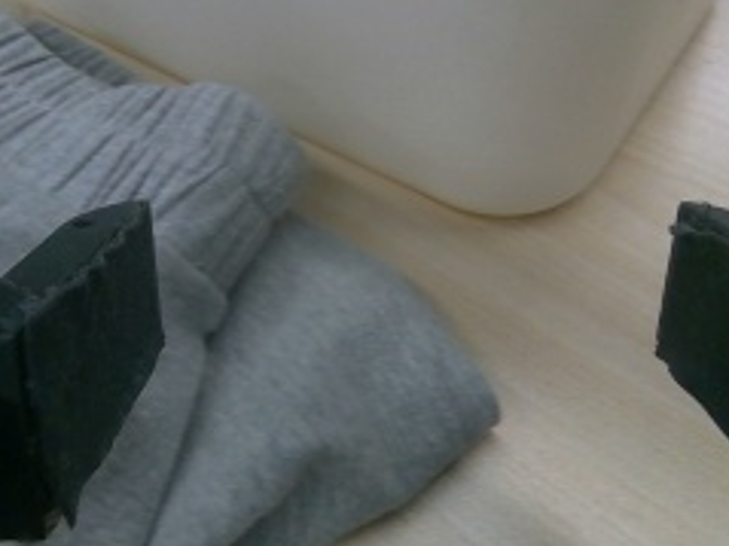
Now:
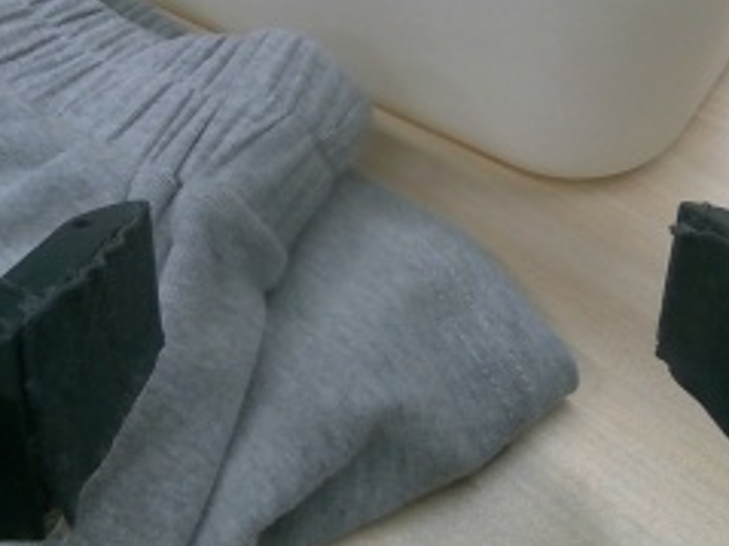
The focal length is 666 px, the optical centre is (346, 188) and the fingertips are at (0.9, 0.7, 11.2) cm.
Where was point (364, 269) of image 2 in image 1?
[299, 312]
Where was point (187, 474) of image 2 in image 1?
[123, 521]
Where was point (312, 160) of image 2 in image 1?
[247, 209]
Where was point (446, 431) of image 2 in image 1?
[374, 469]
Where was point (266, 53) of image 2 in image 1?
[201, 108]
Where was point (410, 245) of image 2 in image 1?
[342, 287]
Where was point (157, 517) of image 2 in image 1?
out of view
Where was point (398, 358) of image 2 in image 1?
[326, 400]
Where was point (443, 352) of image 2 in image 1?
[372, 392]
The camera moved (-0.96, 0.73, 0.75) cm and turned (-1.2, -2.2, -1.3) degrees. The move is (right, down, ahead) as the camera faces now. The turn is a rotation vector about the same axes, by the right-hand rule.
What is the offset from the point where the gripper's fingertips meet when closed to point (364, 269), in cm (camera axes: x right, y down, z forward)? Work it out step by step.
Match in image 1: (299, 312)
Lens distortion: small
Corrected for the turn = (299, 312) rotated by (1.2, 2.2, 1.3) degrees = (322, 297)
Disparity in x = 322 − 364 = -42 px
Pixels from centre = 322 − 346 = -24 px
Depth = (focal length × move right − pixels from centre × move ahead) / disparity = (666 × (-0.96) − (-24) × 0.75) / (-42) = (-639.36 − (-18)) / (-42) = -621.36 / (-42) = 14.8 cm
Right of the camera = (x − centre x) × depth / focal length = (364 − 346) × 14.8 / 666 = 0.4 cm
Down from the camera = (y − centre y) × depth / focal length = (269 − 188) × 14.8 / 666 = 1.8 cm
From the fingertips = (right, down, depth) − fingertips = (0.4, 1.8, 14.8) − (0.9, 0.7, 11.2) = (-0.5, 1.1, 3.6) cm
If I closed now, would that point be between the fingertips? no
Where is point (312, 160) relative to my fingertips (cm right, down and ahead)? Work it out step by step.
Match in image 1: (247, 209)
Lens distortion: small
Corrected for the turn = (247, 209) rotated by (1.2, 2.2, 1.3) degrees = (273, 193)
Disparity in x = 273 − 312 = -39 px
Pixels from centre = 273 − 346 = -73 px
Depth = (focal length × move right − pixels from centre × move ahead) / disparity = (666 × (-0.96) − (-73) × 0.75) / (-39) = (-639.36 − (-54.75)) / (-39) = -584.61 / (-39) = 15.0 cm
Right of the camera = (x − centre x) × depth / focal length = (312 − 346) × 15.0 / 666 = -0.8 cm
Down from the camera = (y − centre y) × depth / focal length = (160 − 188) × 15.0 / 666 = -0.6 cm
From the fingertips = (right, down, depth) − fingertips = (-0.8, -0.6, 15.0) − (0.9, 0.7, 11.2) = (-1.7, -1.3, 3.8) cm
If I closed now, would that point be between the fingertips? no
